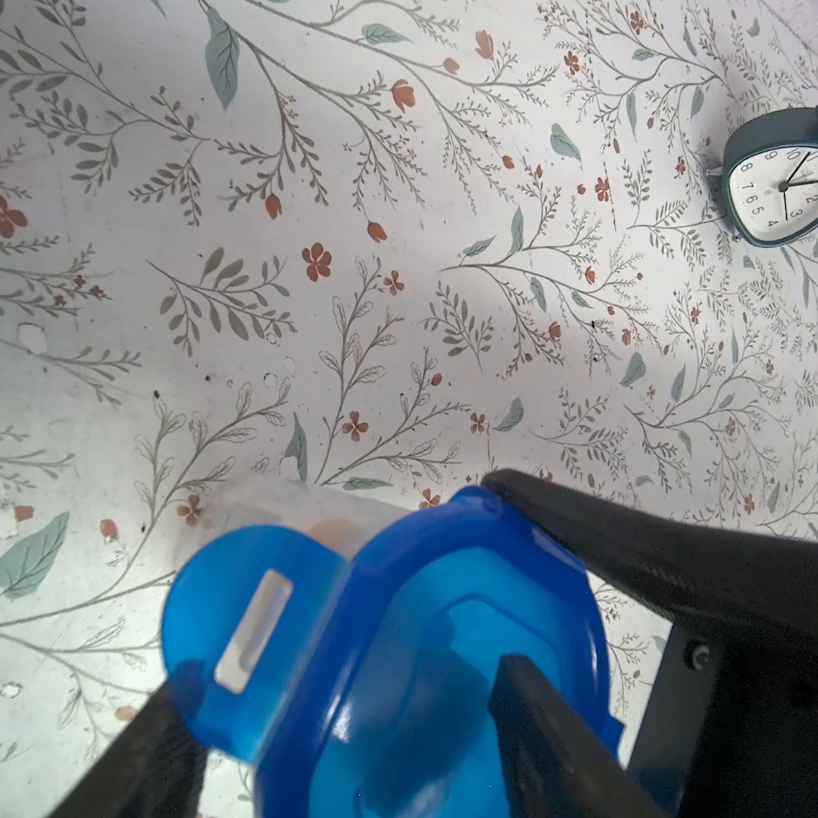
1. distance from camera to the blue lid at 363,725? (in centimeters) Roughly is fine.
The depth is 9 centimeters.
